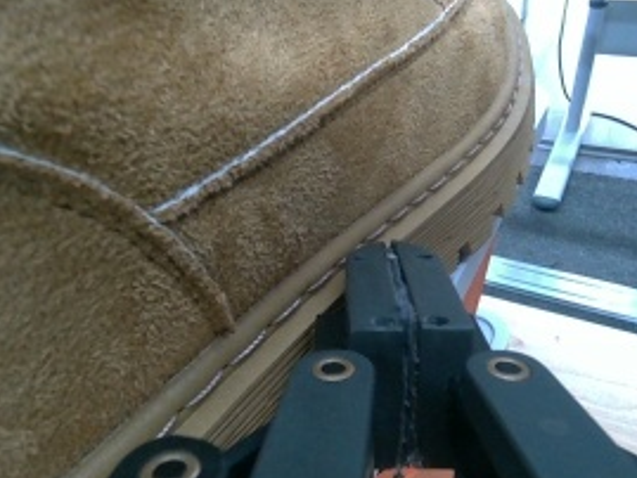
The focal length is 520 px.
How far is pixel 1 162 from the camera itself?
7.9 cm

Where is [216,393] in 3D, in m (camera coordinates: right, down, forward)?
(-0.016, 0.025, 0.083)

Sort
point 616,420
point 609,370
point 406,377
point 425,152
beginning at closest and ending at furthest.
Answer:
point 406,377 → point 425,152 → point 616,420 → point 609,370

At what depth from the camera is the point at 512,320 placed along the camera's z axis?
33.4 cm

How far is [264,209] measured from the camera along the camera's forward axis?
0.107 m

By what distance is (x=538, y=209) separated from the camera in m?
1.320

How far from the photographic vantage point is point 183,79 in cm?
9.6

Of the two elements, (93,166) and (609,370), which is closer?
(93,166)

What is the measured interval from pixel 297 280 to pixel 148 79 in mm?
44

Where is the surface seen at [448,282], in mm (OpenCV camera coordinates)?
(23, 8, 89)

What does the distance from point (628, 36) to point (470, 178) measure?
1.484m

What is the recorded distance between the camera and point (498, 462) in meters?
0.059

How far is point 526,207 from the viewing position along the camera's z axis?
4.371 feet

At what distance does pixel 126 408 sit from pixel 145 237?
29 mm

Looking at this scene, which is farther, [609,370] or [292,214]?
[609,370]

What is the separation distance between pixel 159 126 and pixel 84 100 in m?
0.013

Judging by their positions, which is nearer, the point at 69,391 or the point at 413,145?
the point at 69,391

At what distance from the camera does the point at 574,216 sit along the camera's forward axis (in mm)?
1281

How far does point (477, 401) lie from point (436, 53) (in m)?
0.103

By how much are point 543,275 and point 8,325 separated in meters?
1.210

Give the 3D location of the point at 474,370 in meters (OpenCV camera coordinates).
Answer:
(0.021, 0.018, 0.069)

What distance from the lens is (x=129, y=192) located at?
8.9 cm

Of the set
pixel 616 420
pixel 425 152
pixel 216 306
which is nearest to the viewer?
pixel 216 306
